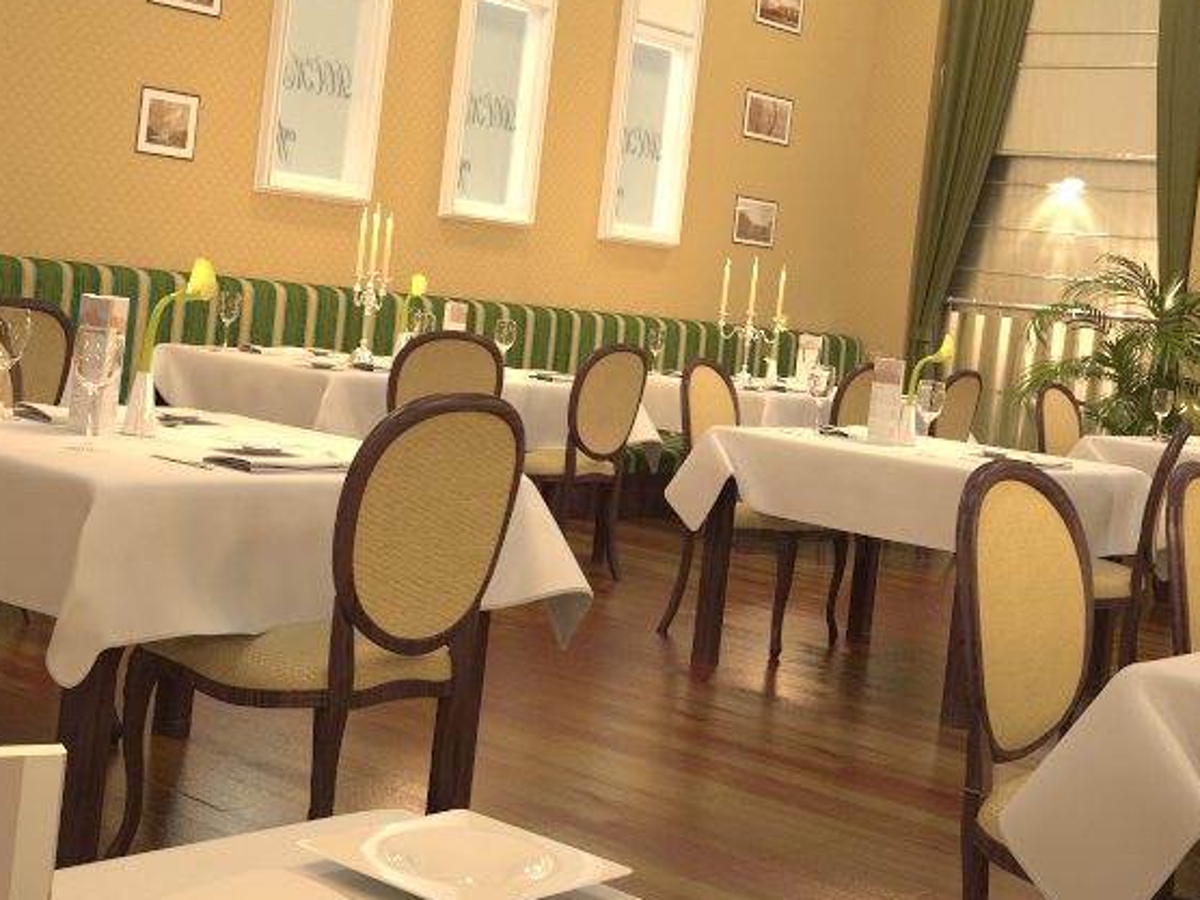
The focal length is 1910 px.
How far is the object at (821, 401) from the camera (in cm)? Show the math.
Edge pixels: (815, 365), (815, 437)
Actual size ≈ 23.6 cm
Apparent size = 437 − 365 = 72 px
Depth = focal length × actual size ÷ apparent size = 1910 × 23.6 ÷ 72 = 626.1 cm
